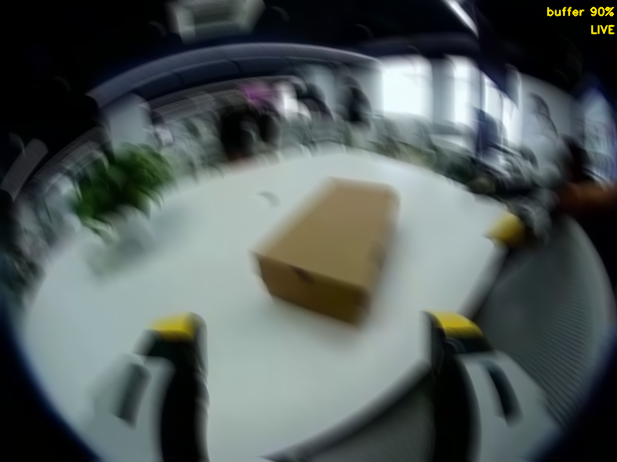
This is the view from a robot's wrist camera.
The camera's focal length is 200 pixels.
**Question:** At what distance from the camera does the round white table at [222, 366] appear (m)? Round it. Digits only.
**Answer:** 0.2

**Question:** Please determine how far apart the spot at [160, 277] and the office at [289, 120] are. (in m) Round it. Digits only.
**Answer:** 2.6

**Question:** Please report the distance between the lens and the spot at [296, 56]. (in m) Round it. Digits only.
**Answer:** 4.1

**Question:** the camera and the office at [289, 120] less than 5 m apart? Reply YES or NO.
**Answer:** YES.

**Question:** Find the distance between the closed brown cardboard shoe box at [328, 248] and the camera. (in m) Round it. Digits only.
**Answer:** 0.3

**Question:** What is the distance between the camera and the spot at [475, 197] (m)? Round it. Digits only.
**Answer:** 0.6

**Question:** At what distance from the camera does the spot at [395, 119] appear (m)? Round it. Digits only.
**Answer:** 4.5

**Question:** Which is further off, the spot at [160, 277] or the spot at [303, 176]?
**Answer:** spot at [303, 176]

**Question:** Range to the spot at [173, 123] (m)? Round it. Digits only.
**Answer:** 4.6

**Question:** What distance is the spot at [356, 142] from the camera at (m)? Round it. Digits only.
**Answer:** 3.6

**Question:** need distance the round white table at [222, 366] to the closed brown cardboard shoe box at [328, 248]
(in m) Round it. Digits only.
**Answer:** 0.2

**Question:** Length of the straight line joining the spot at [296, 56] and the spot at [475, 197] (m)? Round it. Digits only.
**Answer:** 6.0

